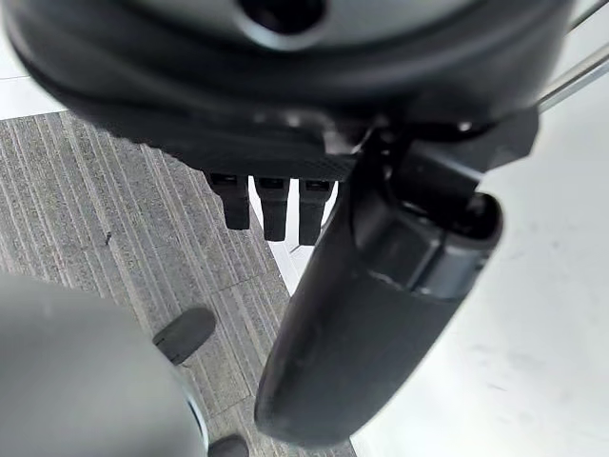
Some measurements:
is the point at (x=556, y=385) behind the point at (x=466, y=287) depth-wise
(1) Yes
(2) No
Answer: (1)
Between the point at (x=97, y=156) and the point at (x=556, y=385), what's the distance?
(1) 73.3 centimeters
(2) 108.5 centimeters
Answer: (1)
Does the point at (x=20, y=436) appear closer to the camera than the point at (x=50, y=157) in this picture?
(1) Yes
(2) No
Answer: (1)
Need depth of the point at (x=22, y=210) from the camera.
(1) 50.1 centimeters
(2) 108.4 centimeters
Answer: (1)
